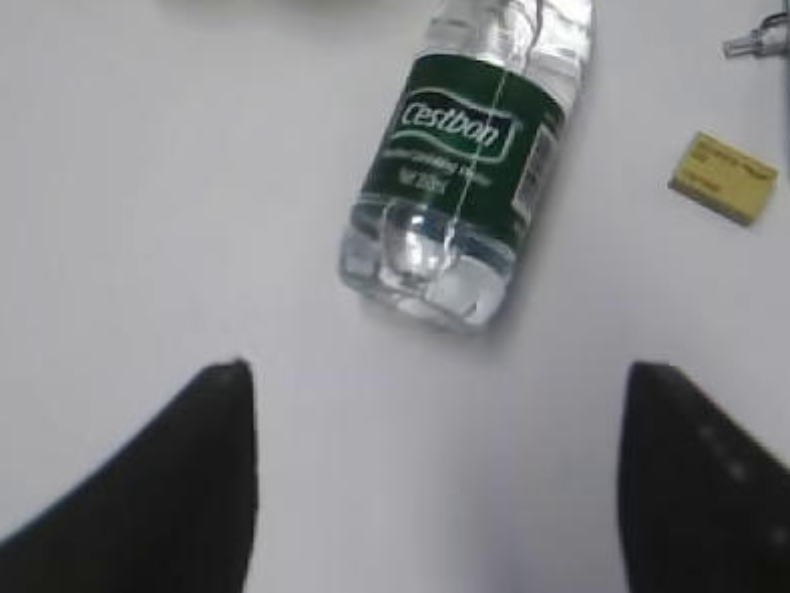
What lateral correction lines the TCP up with the bottle?
right 16 millimetres
How much further along its pointing direction must the tool tip go to reach the level of the bottle?
roughly 208 millimetres
